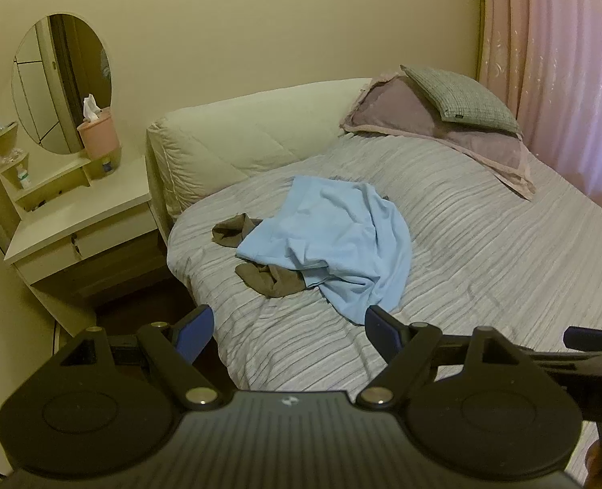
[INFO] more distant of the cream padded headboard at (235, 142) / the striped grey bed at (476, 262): cream padded headboard
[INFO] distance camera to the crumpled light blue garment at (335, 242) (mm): 660
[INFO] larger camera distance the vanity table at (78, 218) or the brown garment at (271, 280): vanity table
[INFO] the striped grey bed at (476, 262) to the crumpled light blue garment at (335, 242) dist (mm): 349
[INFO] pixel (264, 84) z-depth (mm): 1015
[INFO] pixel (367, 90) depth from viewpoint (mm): 1081
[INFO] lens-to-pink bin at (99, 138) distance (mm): 775
